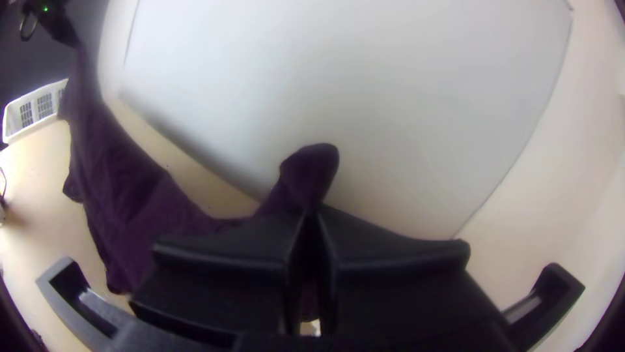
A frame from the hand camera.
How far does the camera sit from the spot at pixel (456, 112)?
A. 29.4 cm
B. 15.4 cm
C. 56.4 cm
C

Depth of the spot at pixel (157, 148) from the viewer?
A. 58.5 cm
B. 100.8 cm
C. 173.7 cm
A

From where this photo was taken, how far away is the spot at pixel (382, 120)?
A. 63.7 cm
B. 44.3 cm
A

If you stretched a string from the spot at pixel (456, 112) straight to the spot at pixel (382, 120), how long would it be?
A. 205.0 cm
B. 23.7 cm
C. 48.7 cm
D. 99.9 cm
B

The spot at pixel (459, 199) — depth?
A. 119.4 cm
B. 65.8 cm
B

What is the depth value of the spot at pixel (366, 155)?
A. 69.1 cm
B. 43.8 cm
A

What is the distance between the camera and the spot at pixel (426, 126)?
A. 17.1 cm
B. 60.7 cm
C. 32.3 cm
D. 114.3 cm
B

